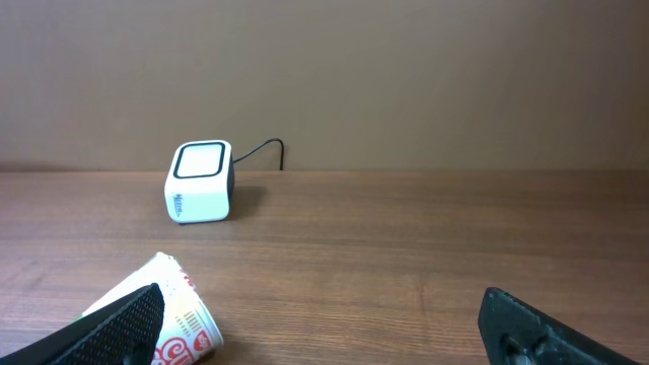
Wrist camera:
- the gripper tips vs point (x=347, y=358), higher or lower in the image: higher
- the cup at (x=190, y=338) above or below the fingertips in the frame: below
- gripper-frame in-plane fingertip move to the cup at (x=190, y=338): 4 inches to the left, 5 inches down
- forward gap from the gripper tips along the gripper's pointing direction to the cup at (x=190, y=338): 4 inches
